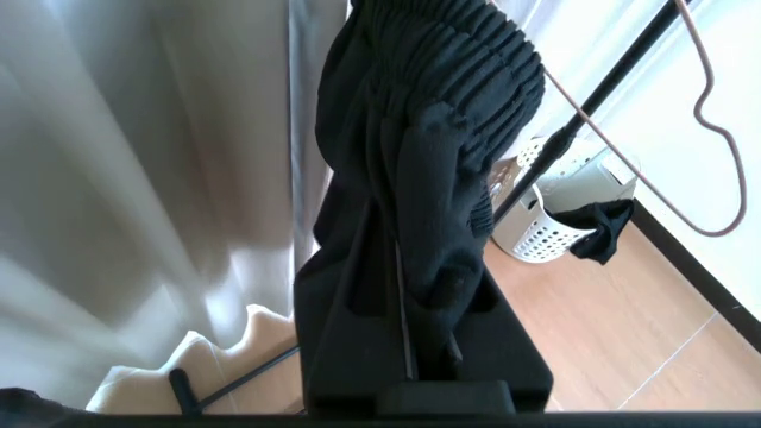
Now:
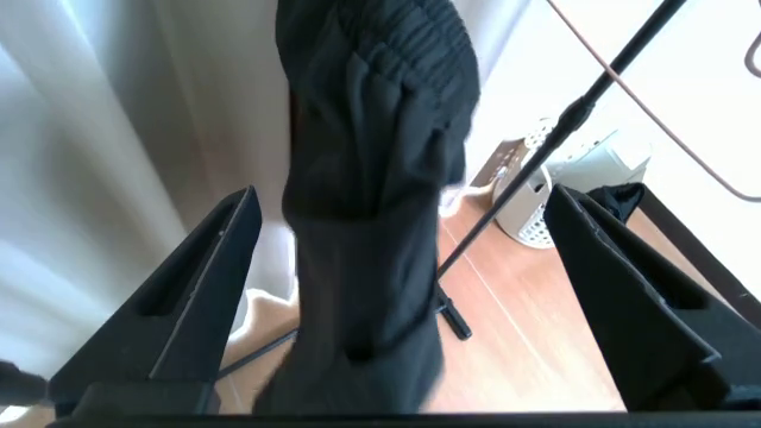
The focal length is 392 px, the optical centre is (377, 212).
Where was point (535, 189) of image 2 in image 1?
[528, 206]
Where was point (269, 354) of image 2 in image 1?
[269, 373]
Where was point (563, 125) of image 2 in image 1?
[547, 152]
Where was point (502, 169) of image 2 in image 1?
[496, 186]
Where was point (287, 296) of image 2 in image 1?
[286, 314]
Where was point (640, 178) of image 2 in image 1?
[630, 195]
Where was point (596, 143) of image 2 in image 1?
[587, 160]
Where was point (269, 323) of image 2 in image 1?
[268, 341]
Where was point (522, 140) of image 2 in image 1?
[515, 158]
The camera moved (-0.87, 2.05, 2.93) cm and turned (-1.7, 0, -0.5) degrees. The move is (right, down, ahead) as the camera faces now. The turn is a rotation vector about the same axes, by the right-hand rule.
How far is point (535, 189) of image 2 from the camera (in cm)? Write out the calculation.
In image 1: (528, 206)
Lens distortion: small
Corrected for the turn = (528, 206) rotated by (1.7, 0, 0.5) degrees = (528, 196)
Shift in x = 528 − 535 = -7 px, too small to triangulate
Depth by eye ≈ 115.9 cm
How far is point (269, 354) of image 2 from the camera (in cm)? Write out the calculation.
In image 1: (269, 373)
Lens distortion: small
Corrected for the turn = (269, 373) rotated by (1.7, 0, 0.5) degrees = (269, 359)
Shift in y = 359 − 354 = 5 px, too small to triangulate
Depth by eye ≈ 108.5 cm
